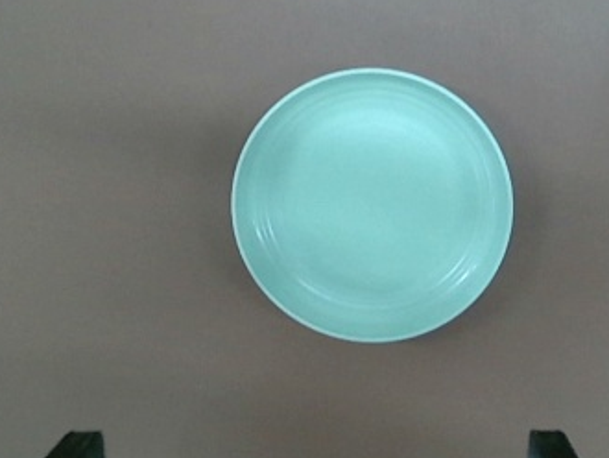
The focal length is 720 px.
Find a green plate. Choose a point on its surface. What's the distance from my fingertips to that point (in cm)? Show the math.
Where the fingertips would meet: pixel (318, 446), depth ≈ 16.4 cm
Green plate: pixel (371, 196), depth ≈ 52.2 cm
Forward = object depth − fingertip depth = 52.2 − 16.4 = 35.8 cm
Right of the fingertips ≈ 1.6 cm
Down from the fingertips ≈ -4.7 cm
Straight-line distance = √(forward² + right² + down²) = √(35.8² + 1.6² + (-4.7)²) = 36.1 cm
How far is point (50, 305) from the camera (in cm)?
55.5
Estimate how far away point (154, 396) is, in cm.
56.7
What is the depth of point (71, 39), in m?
0.511
